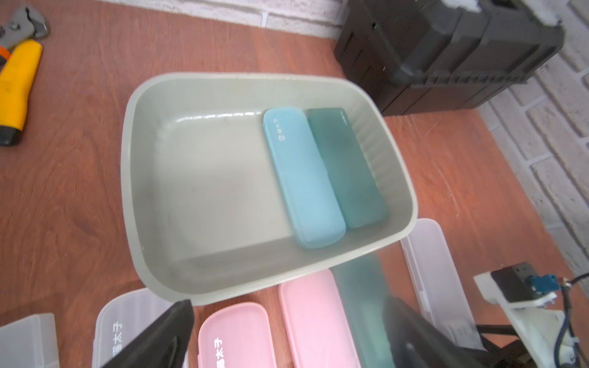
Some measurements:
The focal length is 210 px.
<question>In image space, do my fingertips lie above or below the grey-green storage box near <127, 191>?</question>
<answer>Below</answer>
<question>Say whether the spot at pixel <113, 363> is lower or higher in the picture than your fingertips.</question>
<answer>Lower</answer>
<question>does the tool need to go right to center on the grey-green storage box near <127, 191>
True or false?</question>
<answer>False</answer>
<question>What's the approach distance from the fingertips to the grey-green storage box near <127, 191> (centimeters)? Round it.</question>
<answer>11</answer>
